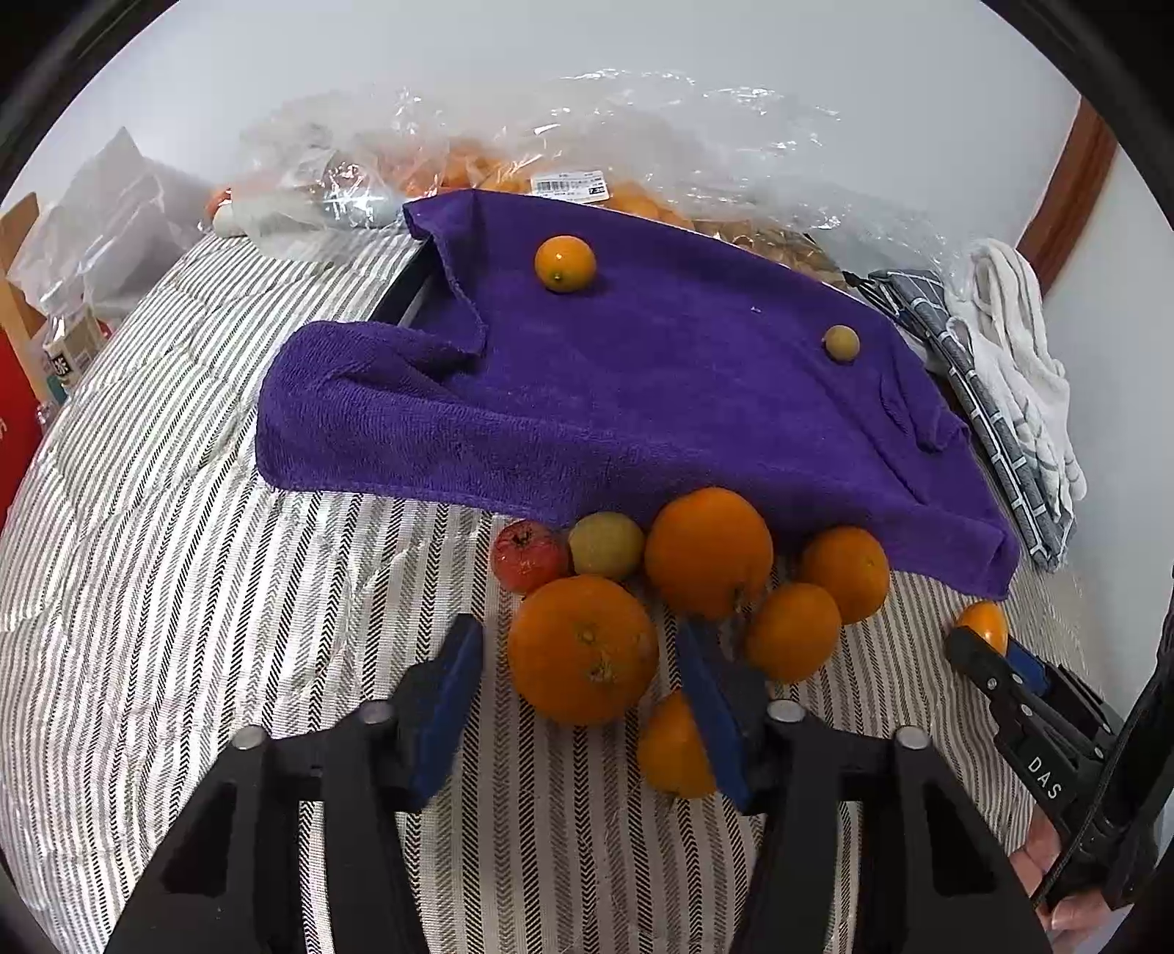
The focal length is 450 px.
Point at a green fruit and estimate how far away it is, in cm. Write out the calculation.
Pixel: (605, 541)
Edges: (569, 538), (642, 551)
Size in pixels = sqrt((642 - 569)**2 + (551 - 538)**2) = 74 px
Actual size ~ 2.3 cm
Distance = focal length * actual size / size in pixels = 450 * 2.3 / 74 = 14.0 cm
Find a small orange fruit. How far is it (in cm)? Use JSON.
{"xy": [564, 263], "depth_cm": 20.8}
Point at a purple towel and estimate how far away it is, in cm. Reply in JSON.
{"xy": [662, 382], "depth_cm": 20.0}
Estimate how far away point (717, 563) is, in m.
0.12
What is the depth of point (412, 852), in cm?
8.9
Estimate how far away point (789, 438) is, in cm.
20.3
